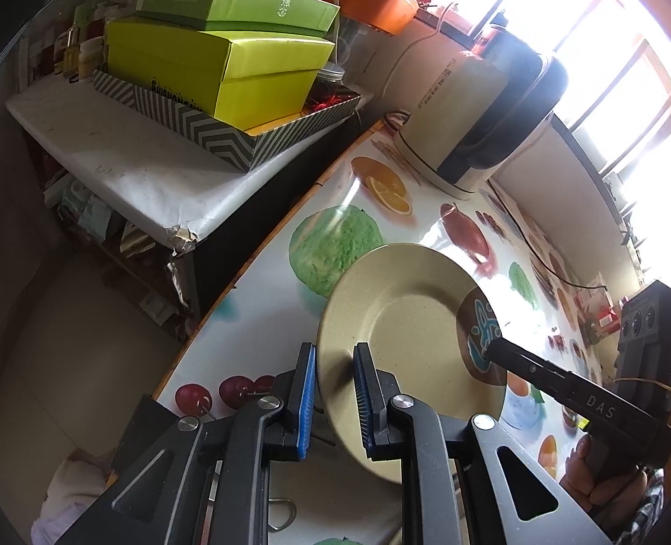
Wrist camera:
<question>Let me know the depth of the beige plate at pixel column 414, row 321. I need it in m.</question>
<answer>0.155 m</answer>
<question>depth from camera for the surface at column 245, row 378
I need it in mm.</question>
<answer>125 mm</answer>
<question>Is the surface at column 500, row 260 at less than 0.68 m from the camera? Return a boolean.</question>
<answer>true</answer>
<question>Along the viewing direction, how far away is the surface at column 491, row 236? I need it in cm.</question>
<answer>32.1 cm</answer>
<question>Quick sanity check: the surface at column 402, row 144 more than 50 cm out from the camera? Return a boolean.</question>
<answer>false</answer>
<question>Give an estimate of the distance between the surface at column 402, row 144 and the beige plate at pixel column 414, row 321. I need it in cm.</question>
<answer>26.3 cm</answer>
